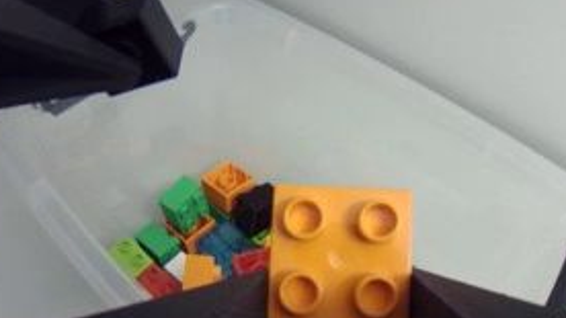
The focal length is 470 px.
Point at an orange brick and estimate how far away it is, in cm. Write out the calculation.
Position in the image: (339, 251)
Endpoints: (268, 255), (410, 259)
Apparent size = sqrt((410 - 268)^2 + (259 - 255)^2) = 142 px
True size ≈ 2.9 cm
Depth = focal length * true size / apparent size = 470 * 2.9 / 142 = 9.6 cm
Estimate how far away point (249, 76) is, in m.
0.333
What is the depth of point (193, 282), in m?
0.280
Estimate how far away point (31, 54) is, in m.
0.119
